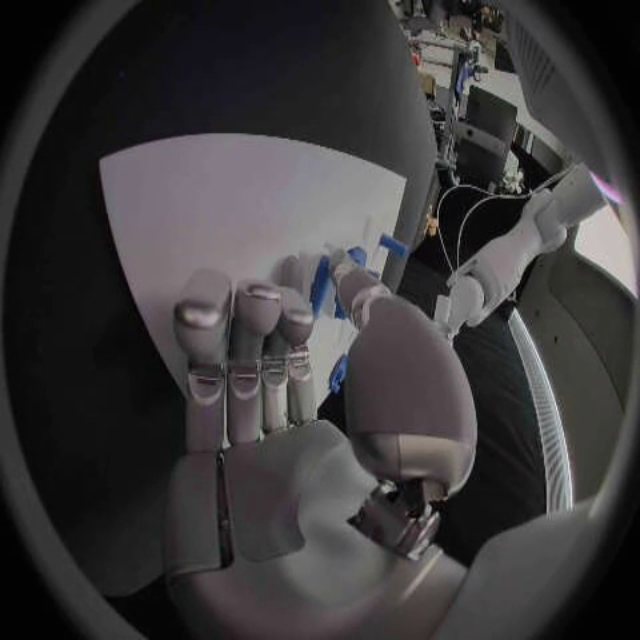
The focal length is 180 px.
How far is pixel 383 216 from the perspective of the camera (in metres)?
0.255

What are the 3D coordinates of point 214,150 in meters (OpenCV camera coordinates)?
(-0.048, -0.064, 0.062)

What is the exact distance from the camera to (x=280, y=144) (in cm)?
8.7

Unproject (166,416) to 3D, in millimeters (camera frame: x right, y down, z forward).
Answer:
(-109, 57, 97)

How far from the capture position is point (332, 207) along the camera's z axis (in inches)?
5.96

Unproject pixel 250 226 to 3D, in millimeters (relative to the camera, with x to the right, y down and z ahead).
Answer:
(-39, -45, 98)

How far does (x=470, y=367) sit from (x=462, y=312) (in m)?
1.417

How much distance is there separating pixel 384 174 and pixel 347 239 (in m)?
0.105

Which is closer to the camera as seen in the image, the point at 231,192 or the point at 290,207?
the point at 231,192

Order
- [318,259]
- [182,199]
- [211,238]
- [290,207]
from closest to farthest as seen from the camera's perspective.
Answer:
1. [182,199]
2. [211,238]
3. [290,207]
4. [318,259]

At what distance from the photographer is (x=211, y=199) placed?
73mm

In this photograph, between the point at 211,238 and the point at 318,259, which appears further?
the point at 318,259

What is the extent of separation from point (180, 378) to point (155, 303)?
4.7 centimetres

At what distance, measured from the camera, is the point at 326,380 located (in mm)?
368

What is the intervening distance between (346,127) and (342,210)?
0.064m

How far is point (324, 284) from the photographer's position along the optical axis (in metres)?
0.169

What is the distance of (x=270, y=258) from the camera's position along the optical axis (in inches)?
4.82

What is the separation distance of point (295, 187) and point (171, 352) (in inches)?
4.61

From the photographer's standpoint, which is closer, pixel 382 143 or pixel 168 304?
pixel 168 304

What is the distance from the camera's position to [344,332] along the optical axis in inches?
12.95

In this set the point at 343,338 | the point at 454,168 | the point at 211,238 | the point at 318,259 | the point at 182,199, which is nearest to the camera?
the point at 182,199

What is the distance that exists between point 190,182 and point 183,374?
92 millimetres

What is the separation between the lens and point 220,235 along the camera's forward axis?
0.086 metres
